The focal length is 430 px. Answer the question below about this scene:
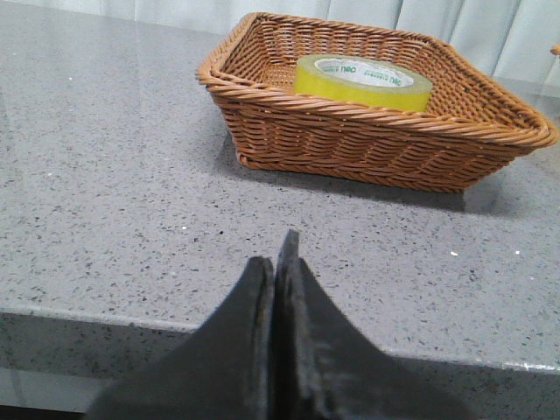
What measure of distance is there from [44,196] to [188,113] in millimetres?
170

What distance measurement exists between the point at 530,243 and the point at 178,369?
0.278 metres

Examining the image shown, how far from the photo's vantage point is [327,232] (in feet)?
0.844

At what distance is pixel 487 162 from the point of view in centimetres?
28.7

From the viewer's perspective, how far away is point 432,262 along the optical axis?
24.7cm

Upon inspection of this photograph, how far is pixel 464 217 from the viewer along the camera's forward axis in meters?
0.297

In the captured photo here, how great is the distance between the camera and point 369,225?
270 millimetres

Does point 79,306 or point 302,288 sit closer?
point 302,288

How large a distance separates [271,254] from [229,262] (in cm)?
2.4

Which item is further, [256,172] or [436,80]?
[436,80]

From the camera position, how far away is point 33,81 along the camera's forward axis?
0.409 metres

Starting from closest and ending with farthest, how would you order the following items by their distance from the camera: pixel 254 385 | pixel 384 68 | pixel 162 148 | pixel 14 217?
pixel 254 385
pixel 14 217
pixel 162 148
pixel 384 68

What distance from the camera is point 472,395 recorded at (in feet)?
0.646

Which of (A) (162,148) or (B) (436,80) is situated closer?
(A) (162,148)

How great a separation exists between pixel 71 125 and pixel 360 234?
0.778ft

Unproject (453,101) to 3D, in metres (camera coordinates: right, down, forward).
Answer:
(0.163, -0.085, 0.408)

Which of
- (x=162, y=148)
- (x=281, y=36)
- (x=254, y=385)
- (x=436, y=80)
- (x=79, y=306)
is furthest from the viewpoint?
(x=281, y=36)

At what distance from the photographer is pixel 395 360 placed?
0.610 ft

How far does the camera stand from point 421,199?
31.1 cm

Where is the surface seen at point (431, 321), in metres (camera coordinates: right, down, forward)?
(0.072, 0.062, 0.205)

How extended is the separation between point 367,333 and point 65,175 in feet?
0.676

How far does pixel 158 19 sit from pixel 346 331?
75.0cm

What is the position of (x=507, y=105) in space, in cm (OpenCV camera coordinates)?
(17.4, -6.6, 33.3)
